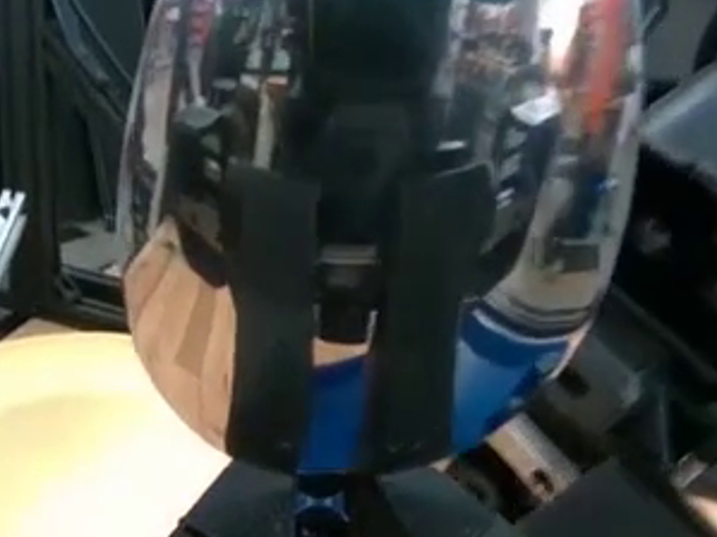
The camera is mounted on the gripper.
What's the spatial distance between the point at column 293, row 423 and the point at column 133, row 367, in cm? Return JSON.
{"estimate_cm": 47.3}
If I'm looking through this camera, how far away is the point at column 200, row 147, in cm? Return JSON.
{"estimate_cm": 7.5}
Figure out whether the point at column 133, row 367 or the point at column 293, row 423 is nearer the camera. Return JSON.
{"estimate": "point at column 293, row 423"}
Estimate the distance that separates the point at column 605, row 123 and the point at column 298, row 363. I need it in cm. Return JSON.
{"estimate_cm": 3.8}
